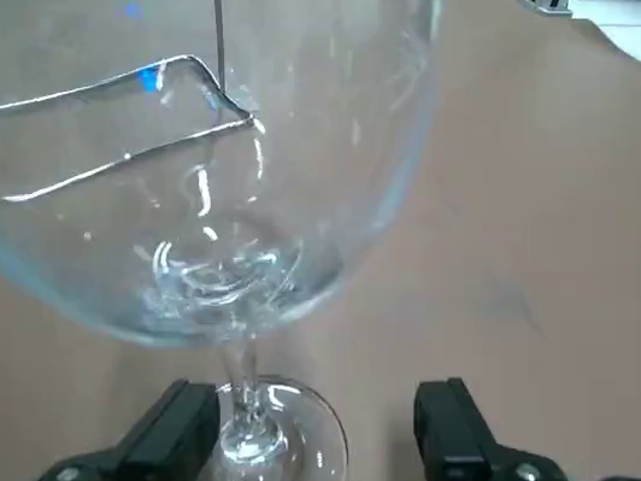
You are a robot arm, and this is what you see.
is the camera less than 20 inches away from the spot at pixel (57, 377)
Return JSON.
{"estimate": true}
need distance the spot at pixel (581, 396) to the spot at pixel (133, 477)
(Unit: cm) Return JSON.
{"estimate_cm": 17.6}
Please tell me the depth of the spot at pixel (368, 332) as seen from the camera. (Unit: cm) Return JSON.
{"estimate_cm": 21.4}
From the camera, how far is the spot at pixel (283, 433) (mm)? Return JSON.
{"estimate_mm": 177}
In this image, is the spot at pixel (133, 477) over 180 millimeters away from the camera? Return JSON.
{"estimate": false}
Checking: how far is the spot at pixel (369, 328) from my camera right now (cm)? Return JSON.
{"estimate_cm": 21.6}
